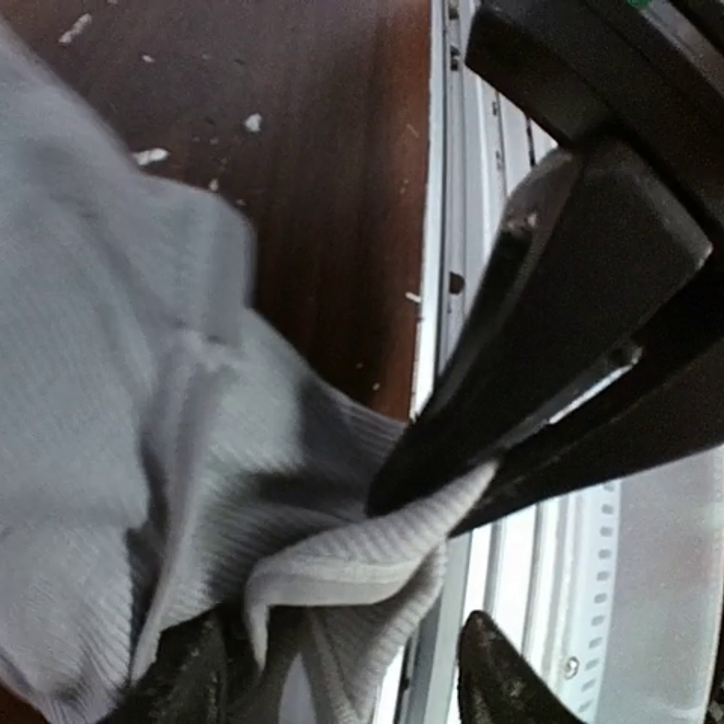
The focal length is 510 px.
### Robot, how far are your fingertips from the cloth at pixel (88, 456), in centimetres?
5.9 cm

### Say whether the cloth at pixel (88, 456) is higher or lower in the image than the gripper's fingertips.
higher

